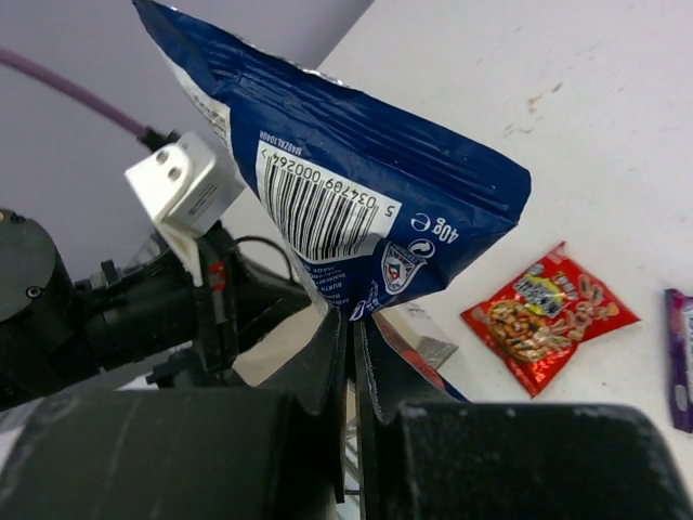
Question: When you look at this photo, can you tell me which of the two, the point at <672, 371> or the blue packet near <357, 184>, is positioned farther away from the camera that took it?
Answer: Looks like the point at <672, 371>.

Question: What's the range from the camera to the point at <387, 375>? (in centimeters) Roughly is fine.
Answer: Maybe 9 centimeters.

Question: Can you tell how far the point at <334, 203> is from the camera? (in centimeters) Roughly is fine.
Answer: It's roughly 11 centimeters from the lens.

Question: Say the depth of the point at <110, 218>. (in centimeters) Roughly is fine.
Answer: Looks like 62 centimeters.

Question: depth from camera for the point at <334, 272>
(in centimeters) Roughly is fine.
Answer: About 12 centimeters.

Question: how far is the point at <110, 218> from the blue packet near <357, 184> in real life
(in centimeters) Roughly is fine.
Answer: I'd say 64 centimeters.

